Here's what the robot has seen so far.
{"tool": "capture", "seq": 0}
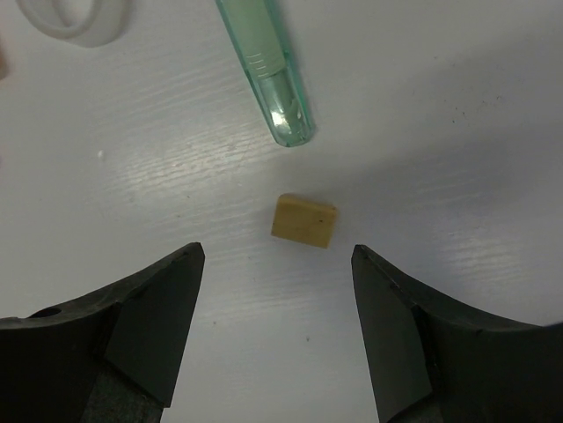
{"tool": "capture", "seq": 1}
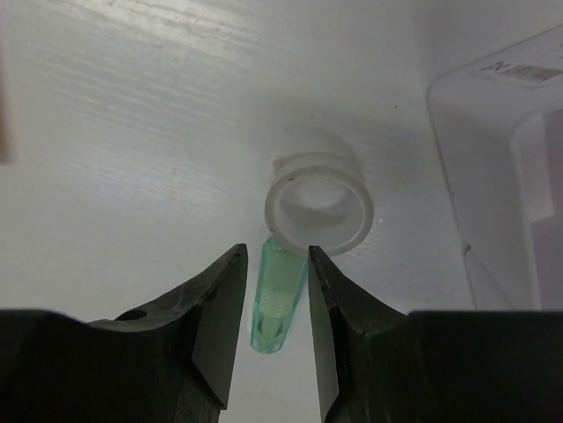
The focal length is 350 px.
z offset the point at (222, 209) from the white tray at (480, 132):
0.069 metres
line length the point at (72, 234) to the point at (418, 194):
0.188 metres
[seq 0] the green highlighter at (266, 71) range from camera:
0.172 metres
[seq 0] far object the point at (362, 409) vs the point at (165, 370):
the point at (362, 409)
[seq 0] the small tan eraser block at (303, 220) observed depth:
0.186 metres
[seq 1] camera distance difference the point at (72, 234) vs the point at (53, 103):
0.033 metres
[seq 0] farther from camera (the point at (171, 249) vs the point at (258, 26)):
the point at (171, 249)
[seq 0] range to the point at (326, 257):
0.199 metres
